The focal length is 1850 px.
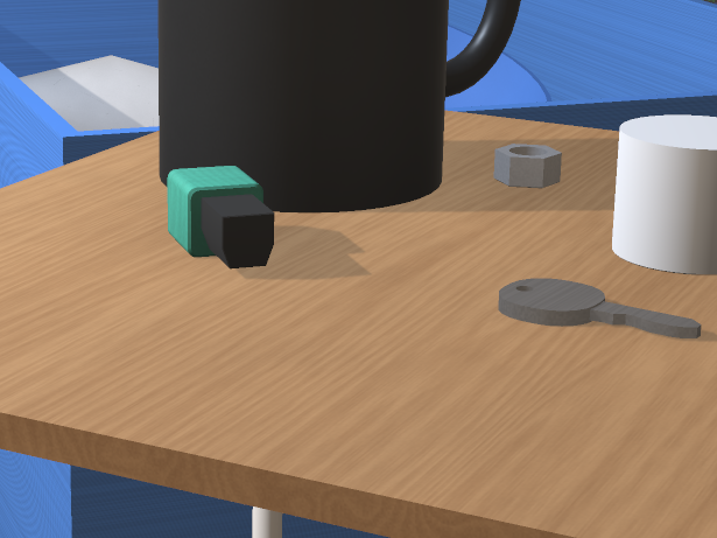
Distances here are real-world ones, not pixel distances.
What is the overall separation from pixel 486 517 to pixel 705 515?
0.036 m

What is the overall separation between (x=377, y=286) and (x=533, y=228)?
66 mm

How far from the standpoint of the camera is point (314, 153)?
475 millimetres

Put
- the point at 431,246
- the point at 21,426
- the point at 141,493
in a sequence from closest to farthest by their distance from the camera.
the point at 21,426
the point at 431,246
the point at 141,493

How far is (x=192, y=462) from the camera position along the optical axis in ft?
1.069

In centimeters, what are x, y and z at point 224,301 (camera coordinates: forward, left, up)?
(40.8, 3.0, -0.7)

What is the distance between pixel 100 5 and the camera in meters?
1.252

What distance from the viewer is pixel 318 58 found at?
468 mm

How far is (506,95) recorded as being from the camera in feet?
3.356

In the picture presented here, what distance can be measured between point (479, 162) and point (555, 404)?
0.192m

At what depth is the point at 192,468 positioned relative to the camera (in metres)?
0.326

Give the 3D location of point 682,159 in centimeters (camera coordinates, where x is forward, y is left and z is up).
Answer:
(42.8, -7.5, 2.5)

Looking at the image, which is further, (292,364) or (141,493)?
(141,493)

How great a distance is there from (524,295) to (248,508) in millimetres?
339

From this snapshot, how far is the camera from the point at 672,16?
1.009 metres

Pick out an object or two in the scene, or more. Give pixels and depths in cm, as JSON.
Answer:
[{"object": "plug", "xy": [220, 215], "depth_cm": 42.0}, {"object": "cap", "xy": [694, 194], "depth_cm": 43.0}, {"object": "nut", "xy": [527, 166], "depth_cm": 50.8}, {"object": "key", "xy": [584, 308], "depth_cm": 39.8}]

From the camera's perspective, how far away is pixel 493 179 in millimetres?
519
